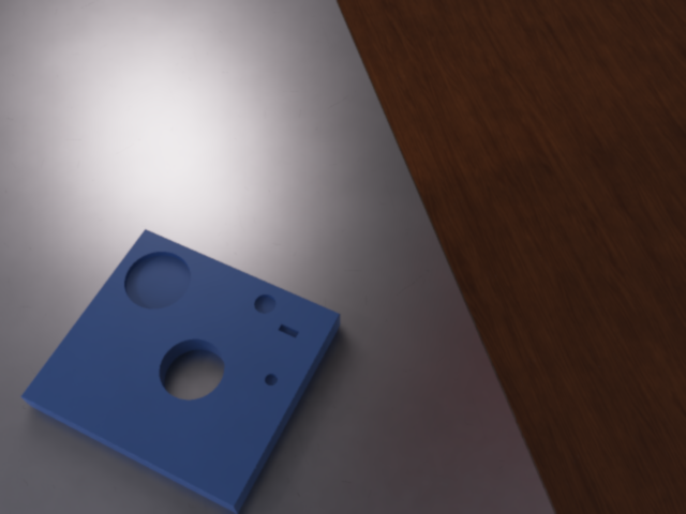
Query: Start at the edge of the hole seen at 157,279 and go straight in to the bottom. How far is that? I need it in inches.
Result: approx. 0.2 inches
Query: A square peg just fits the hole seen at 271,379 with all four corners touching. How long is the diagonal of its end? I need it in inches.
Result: approx. 0.3 inches
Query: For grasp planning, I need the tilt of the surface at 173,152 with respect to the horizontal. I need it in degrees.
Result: approx. 0 degrees
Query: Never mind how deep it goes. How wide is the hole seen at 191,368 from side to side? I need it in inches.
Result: approx. 1.7 inches
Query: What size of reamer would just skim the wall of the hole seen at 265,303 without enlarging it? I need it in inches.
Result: approx. 0.6 inches
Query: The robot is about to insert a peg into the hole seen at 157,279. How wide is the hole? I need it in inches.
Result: approx. 1.9 inches
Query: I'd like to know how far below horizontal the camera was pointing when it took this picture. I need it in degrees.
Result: approx. 59 degrees
